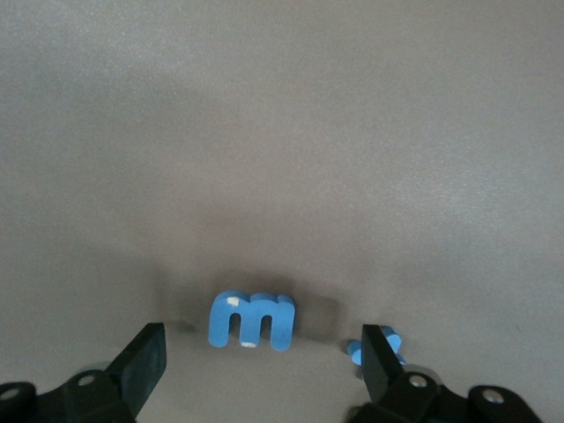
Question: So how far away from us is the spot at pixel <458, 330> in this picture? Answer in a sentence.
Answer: In this image, the depth of the spot at pixel <458, 330> is roughly 16.5 cm.

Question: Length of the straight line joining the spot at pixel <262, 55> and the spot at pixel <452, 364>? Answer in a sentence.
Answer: The distance from the spot at pixel <262, 55> to the spot at pixel <452, 364> is 16.8 cm.

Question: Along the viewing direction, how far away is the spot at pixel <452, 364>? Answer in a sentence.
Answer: The camera's distance to the spot at pixel <452, 364> comes out to 16.8 cm.

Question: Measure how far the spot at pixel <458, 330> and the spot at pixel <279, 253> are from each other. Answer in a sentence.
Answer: Between the spot at pixel <458, 330> and the spot at pixel <279, 253>, the distance is 9.6 cm.

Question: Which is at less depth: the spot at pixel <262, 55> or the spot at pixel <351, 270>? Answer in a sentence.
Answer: Between the spot at pixel <351, 270> and the spot at pixel <262, 55>, the nearer to the camera turns out to be the spot at pixel <262, 55>.

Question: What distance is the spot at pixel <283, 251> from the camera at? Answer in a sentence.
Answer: The spot at pixel <283, 251> sits 15.0 cm from the camera.

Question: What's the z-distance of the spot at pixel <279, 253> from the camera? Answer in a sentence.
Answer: The spot at pixel <279, 253> has a depth from the camera of 15.0 cm.

